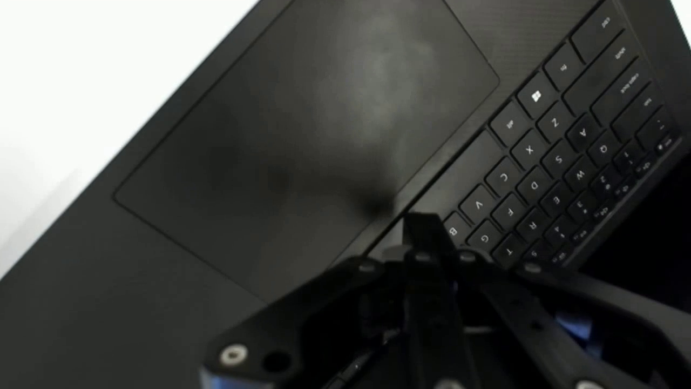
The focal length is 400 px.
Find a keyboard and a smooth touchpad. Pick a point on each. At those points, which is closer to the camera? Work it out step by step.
Keyboard: at (574, 139), depth ≈ 21.2 cm
Smooth touchpad: at (363, 77), depth ≈ 17.3 cm
Depths: 17.3 < 21.2
Answer: smooth touchpad
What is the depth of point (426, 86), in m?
0.181
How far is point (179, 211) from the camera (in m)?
0.168
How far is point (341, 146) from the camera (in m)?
0.179
